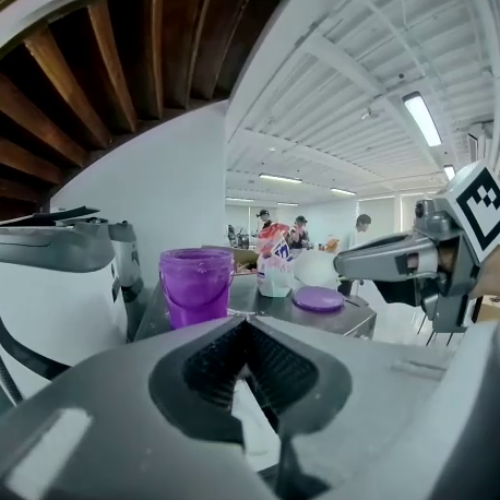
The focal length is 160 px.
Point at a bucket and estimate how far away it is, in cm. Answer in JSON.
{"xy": [194, 287], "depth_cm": 29.3}
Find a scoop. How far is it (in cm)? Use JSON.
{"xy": [313, 272], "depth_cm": 18.9}
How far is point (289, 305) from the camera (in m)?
0.450
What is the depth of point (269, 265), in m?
0.533
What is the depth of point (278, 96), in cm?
152.6
